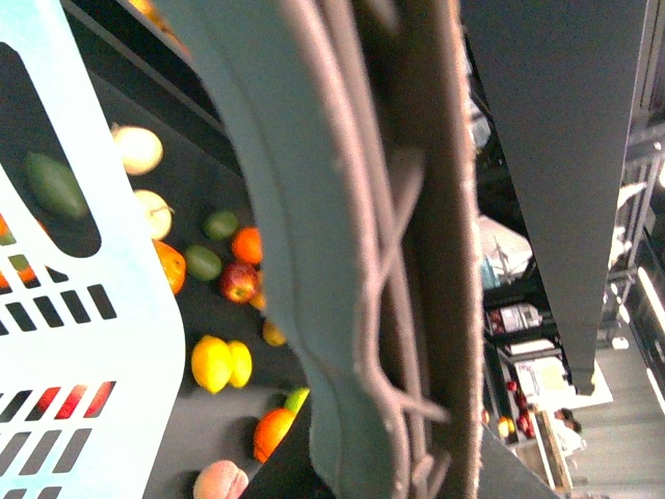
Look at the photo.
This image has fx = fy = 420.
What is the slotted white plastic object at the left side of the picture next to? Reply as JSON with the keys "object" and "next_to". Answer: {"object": "slotted white plastic object", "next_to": "fruits and vegetables scattered on a dark surface"}
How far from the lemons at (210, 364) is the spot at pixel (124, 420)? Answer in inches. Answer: 17.4in or so.
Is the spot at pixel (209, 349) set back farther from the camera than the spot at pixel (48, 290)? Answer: yes
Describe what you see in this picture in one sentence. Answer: A large, blurry gripper part fills the middle of the view above a dark surface scattered with colourful fruits and vegetables, with a slotted white plastic object on the left and a tilted, brightly lit room in the background on the right.
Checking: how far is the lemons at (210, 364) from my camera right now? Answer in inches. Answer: I'd say 25.2in.
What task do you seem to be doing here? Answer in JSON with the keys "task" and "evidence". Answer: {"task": "probably picking up or sorting fruits and vegetables", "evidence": "your gripper is over a dark surface with loose produce on it, beside a slotted white plastic object that may be a basket"}
